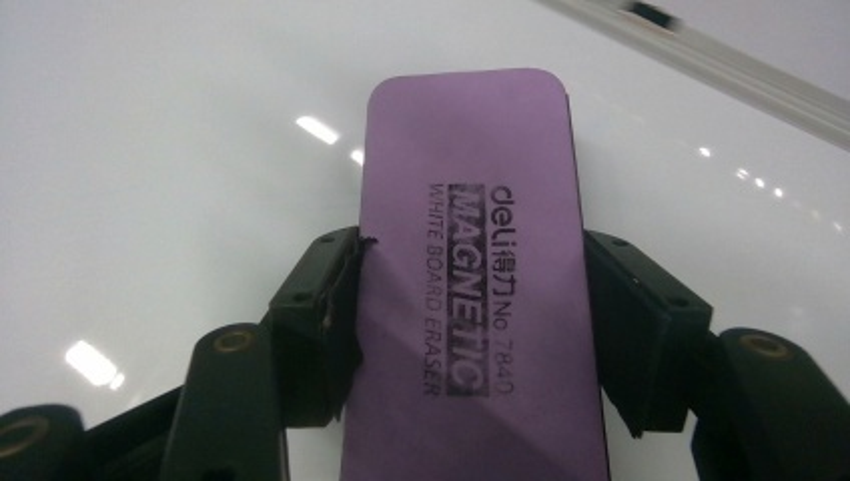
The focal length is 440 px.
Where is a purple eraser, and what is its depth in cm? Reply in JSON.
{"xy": [474, 407], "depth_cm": 7.7}
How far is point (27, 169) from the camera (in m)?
0.138
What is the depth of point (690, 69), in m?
0.150
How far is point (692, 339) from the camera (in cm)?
6.5
